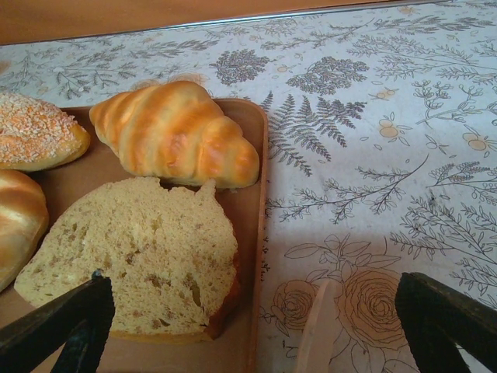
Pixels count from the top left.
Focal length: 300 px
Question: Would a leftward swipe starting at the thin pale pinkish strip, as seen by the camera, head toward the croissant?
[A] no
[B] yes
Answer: [B]

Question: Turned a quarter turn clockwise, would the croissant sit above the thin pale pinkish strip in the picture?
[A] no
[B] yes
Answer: [B]

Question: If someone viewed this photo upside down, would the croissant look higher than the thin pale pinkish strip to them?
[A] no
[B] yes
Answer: [A]

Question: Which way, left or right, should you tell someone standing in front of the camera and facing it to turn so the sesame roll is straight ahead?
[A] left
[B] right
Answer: [B]

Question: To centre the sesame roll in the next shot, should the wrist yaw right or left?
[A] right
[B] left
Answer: [B]

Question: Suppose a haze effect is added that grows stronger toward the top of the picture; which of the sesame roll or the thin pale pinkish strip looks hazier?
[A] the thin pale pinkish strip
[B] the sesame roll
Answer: [B]

